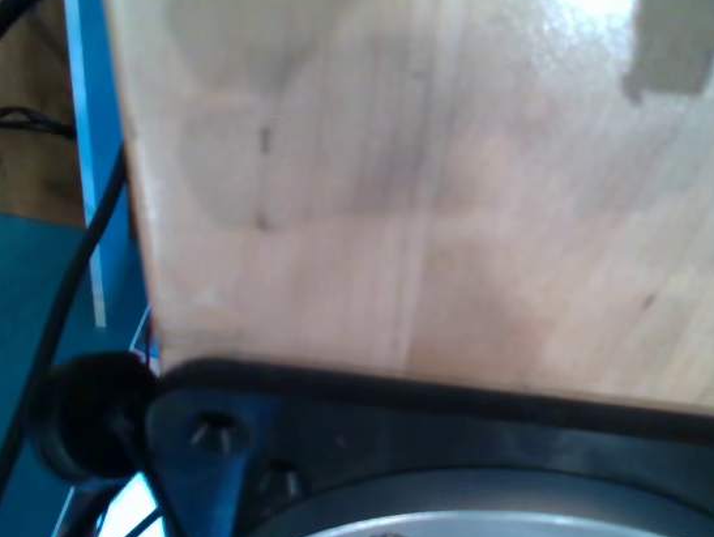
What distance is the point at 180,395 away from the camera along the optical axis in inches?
5.25

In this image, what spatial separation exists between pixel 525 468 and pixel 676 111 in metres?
0.07

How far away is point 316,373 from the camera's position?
135 mm

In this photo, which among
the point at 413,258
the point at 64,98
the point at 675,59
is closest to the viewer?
the point at 675,59

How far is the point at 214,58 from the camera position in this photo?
0.10 metres

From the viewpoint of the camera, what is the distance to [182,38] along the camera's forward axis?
9.8 centimetres

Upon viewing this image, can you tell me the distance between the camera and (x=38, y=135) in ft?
3.45

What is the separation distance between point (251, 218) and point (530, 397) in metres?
0.06

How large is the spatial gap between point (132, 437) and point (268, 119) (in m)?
0.07

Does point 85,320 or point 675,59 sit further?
point 85,320

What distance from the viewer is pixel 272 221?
0.12 m

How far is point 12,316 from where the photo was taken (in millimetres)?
1064

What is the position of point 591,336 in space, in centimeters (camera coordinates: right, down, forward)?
(3.7, 1.1, 12.6)

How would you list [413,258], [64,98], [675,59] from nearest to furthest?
[675,59] < [413,258] < [64,98]

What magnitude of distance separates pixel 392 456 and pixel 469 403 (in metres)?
0.02

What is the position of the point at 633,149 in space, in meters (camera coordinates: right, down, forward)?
(0.036, -0.015, 0.103)

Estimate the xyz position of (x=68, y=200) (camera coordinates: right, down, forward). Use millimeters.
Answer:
(-402, -95, 1124)

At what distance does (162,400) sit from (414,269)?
4.9 cm

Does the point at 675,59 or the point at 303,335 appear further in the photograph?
the point at 303,335

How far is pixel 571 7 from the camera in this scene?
91mm

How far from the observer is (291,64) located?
0.10 metres

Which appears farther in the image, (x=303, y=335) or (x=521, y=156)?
(x=303, y=335)

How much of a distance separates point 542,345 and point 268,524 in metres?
0.06
